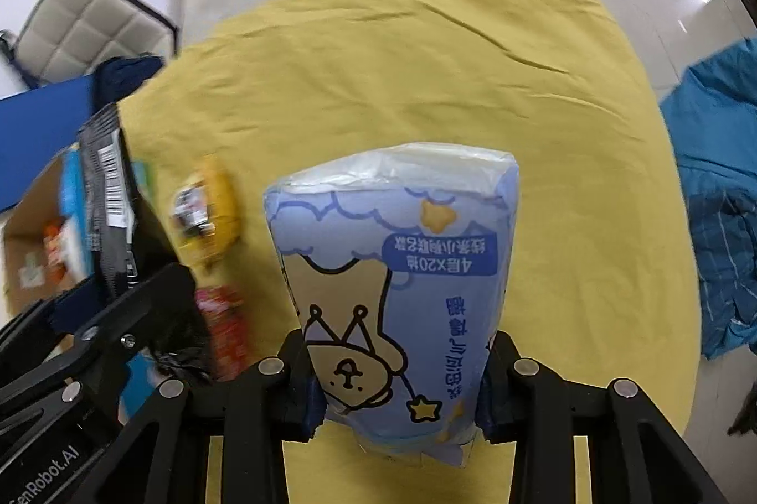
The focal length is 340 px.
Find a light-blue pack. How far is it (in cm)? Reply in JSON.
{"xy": [392, 244], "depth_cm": 6.5}
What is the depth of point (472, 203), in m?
0.06
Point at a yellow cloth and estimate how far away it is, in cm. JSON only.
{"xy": [478, 39], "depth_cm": 21.6}
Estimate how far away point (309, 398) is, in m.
0.07
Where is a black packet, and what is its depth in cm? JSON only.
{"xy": [130, 247], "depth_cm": 8.8}
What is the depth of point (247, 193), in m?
0.26
